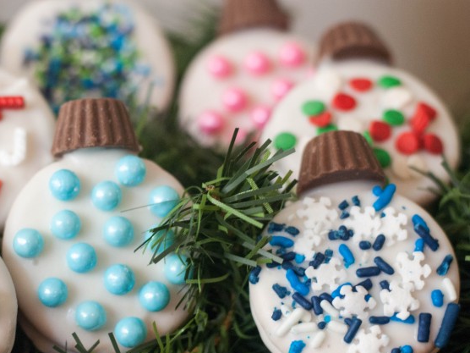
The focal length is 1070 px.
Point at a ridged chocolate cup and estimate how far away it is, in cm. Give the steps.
Position in the image: (93, 126)
Edges: (56, 128), (132, 124)
Size in pixels = √((132 − 56)² + (128 − 124)²) = 76 px
True size ≈ 2.6 cm
Distance = focal length × true size / size in pixels = 1070 × 2.6 / 76 = 36.6 cm
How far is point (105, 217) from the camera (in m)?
0.353
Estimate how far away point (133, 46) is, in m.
0.454
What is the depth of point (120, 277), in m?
0.343
